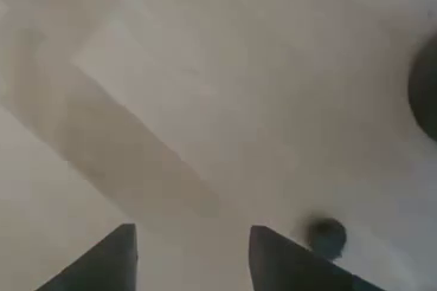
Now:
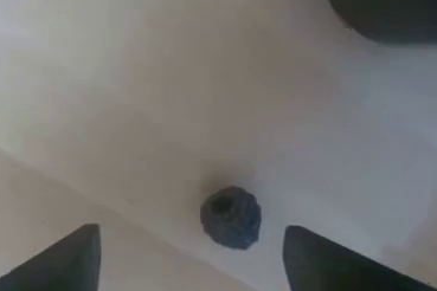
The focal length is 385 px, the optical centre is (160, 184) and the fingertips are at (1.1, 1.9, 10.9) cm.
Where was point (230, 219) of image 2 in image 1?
[326, 237]
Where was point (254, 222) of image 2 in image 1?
[341, 245]
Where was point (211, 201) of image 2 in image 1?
[316, 224]
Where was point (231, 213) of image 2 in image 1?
[327, 234]
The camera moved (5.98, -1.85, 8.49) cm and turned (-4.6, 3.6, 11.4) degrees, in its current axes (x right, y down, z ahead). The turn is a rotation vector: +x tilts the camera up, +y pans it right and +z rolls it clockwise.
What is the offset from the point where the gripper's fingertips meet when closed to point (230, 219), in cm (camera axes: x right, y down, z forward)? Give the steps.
Same point in image 1: (326, 237)
Lens distortion: small
Without the rotation = (326, 237) rotated by (4.6, -3.6, -11.4) degrees = (301, 175)
Parallax in x = 301 - 230 = 71 px
Pixels from centre = 301 - 160 = 141 px
Depth = (focal length * move right - pixels from centre * move ahead) / parallax = (385 * 5.98 - 141 * 8.49) / 71 = (2302.3 - 1197.09) / 71 = 1105.21 / 71 = 15.6 cm
Right of the camera = (x - centre x) * depth / focal length = (230 - 160) * 15.6 / 385 = 2.8 cm
Down from the camera = (y - centre y) * depth / focal length = (219 - 184) * 15.6 / 385 = 1.4 cm
Offset = (right, down, depth) - fingertips = (2.8, 1.4, 15.6) - (1.1, 1.9, 10.9) = (1.7, -0.5, 4.7) cm
Would the fingertips close on that exact spot? no
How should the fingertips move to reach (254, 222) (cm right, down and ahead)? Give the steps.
Same point in image 1: (341, 245)
Lens distortion: small
Without the rotation = (341, 245) rotated by (4.6, -3.6, -11.4) degrees = (317, 179)
Parallax in x = 317 - 254 = 63 px
Pixels from centre = 317 - 160 = 157 px
Depth = (focal length * move right - pixels from centre * move ahead) / parallax = (385 * 5.98 - 157 * 8.49) / 63 = (2302.3 - 1332.93) / 63 = 969.37 / 63 = 15.4 cm
Right of the camera = (x - centre x) * depth / focal length = (254 - 160) * 15.4 / 385 = 3.8 cm
Down from the camera = (y - centre y) * depth / focal length = (222 - 184) * 15.4 / 385 = 1.5 cm
Offset = (right, down, depth) - fingertips = (3.8, 1.5, 15.4) - (1.1, 1.9, 10.9) = (2.7, -0.4, 4.5) cm
Would the fingertips close on that exact spot? no
